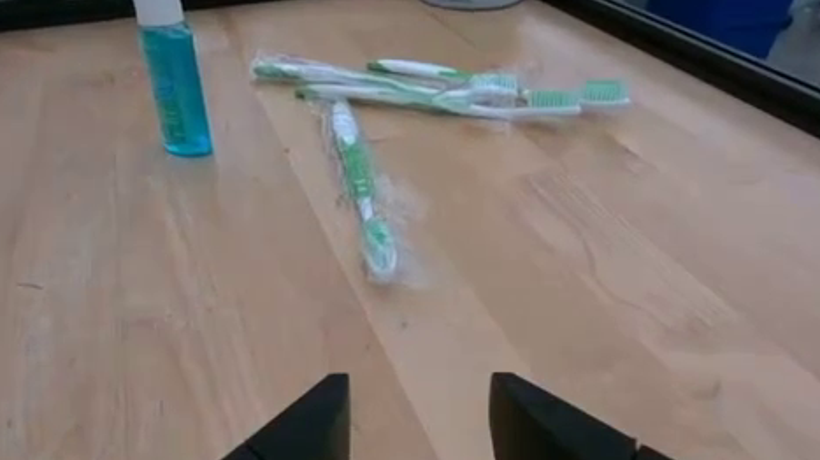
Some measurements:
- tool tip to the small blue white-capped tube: 0.258 meters
